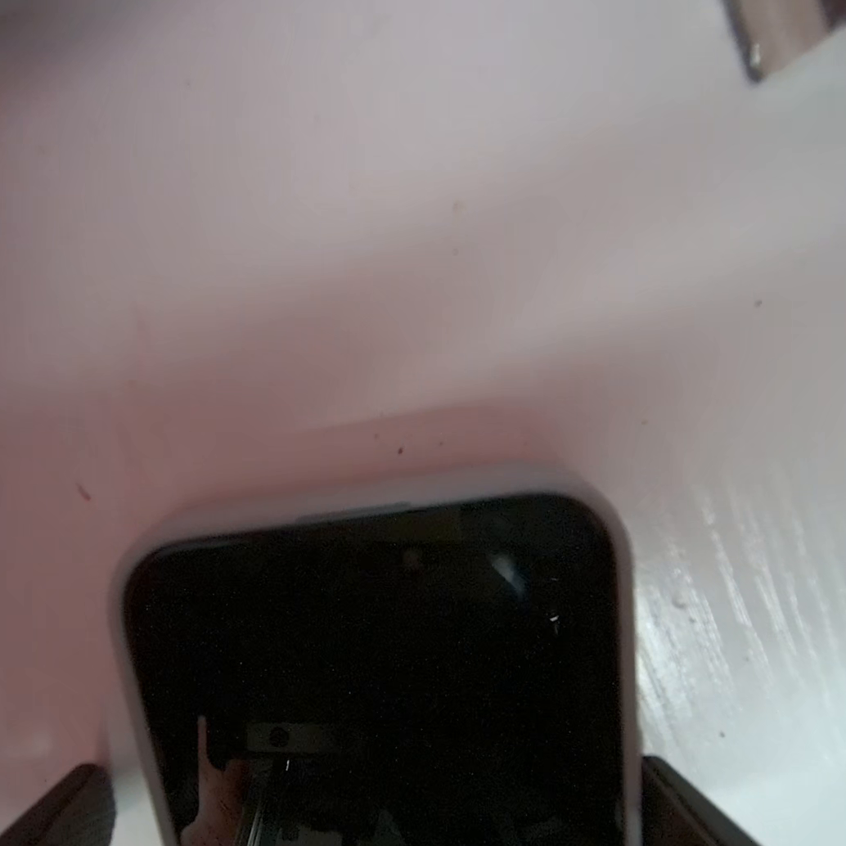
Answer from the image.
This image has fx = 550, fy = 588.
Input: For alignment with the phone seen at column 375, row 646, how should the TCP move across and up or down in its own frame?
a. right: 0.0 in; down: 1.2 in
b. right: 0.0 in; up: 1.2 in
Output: b
